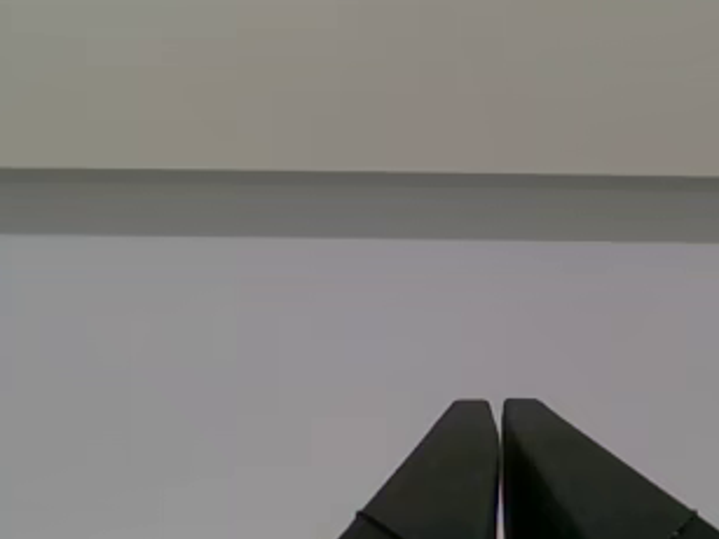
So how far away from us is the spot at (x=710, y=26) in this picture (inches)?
16.3in
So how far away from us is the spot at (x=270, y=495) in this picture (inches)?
22.1in
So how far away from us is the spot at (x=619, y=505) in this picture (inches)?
2.9in
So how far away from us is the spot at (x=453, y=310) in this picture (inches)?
20.3in
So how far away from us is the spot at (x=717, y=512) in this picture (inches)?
21.7in
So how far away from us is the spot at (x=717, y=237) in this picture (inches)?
19.5in
